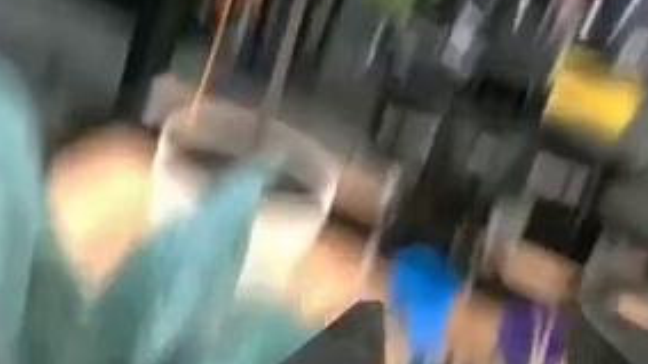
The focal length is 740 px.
Measured from the camera, the farther of pixel 411,236 and pixel 26,312 is pixel 411,236.
Relative to the camera, pixel 10,248 sits at a depth of twenty-seven centimetres.
Between pixel 413,273 and pixel 1,198, the more distant from the lens is pixel 413,273.
Pixel 646,323 lies at roughly eighty-seven centimetres from the camera.
Pixel 502,152 lies at roughly sixty-one centimetres from the camera.
A string stretched from pixel 1,198 to pixel 411,236 would measure fifty-nine centimetres.
